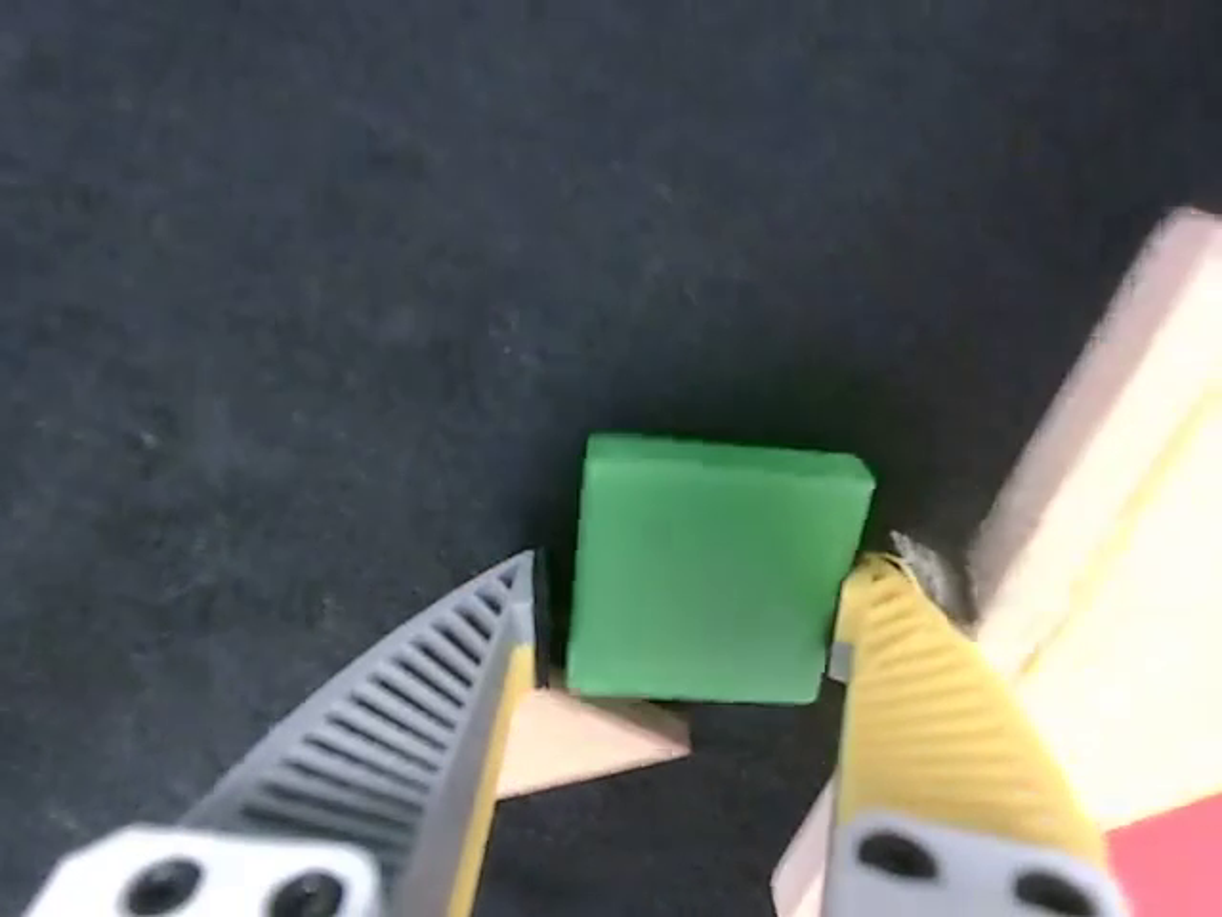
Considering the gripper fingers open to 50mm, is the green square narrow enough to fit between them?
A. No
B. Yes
B. Yes

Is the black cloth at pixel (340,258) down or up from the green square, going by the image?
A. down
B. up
B. up

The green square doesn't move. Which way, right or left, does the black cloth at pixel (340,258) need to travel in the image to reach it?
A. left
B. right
B. right

